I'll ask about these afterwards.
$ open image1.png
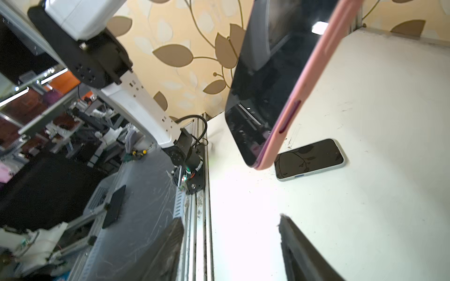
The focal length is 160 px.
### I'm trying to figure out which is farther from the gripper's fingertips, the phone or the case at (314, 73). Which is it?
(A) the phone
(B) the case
(A)

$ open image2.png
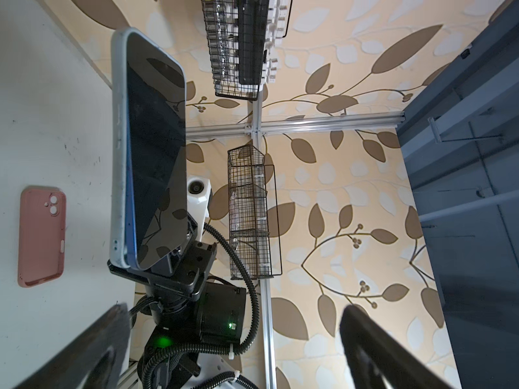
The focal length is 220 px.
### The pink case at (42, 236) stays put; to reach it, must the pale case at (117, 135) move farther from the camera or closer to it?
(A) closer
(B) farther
(B)

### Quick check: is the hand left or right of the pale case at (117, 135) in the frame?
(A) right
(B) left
(A)

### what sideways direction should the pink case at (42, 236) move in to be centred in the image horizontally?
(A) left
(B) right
(B)

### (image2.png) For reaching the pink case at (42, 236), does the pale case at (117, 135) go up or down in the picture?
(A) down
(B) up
(A)

